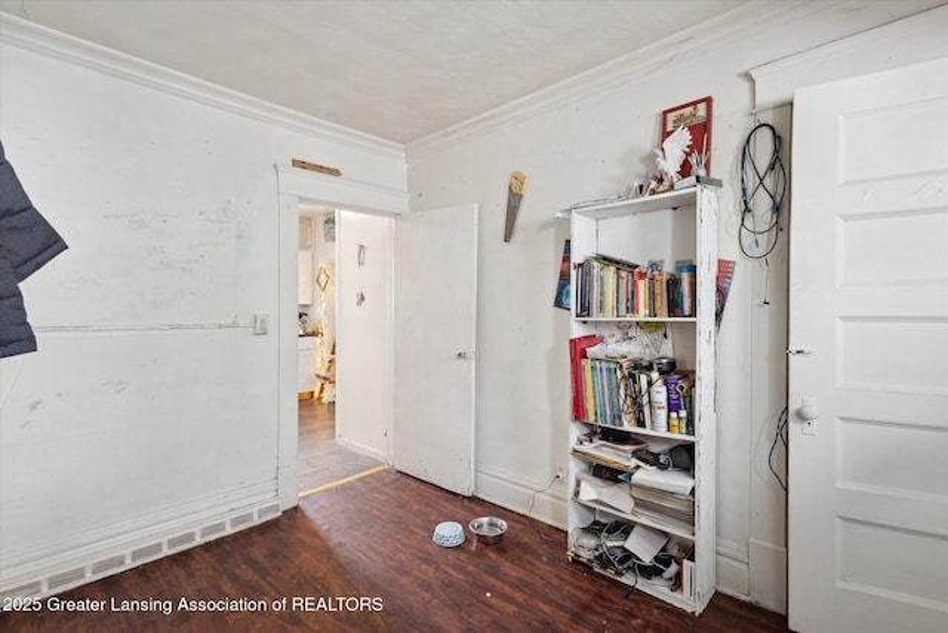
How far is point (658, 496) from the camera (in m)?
2.016
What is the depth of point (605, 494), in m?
2.248
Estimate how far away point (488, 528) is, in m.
2.577
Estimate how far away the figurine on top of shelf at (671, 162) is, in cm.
212.5
